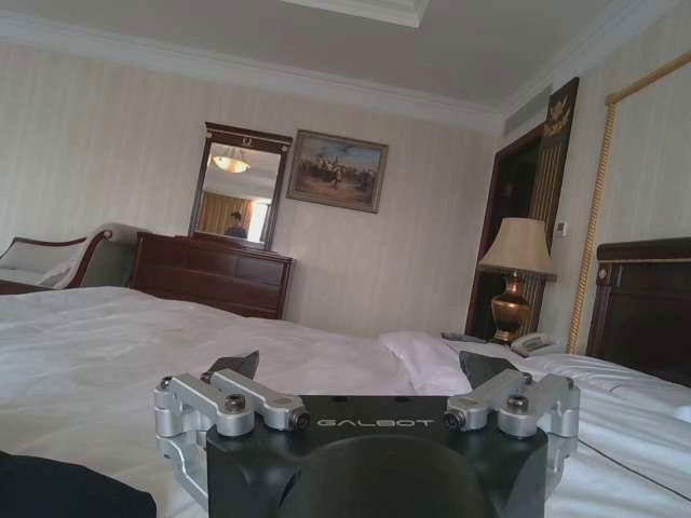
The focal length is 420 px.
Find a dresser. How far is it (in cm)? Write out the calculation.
Pixel: (212, 272)
Edges: (137, 257), (287, 290)
Span in the image = √((287 - 137)² + (290 - 257)²) = 154 px
Actual span ≈ 115.2 cm
Depth = focal length × actual span / span in the image = 420 × 115.2 / 154 = 314.2 cm
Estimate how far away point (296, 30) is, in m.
3.033
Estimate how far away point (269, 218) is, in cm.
361.9
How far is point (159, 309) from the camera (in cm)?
136.0
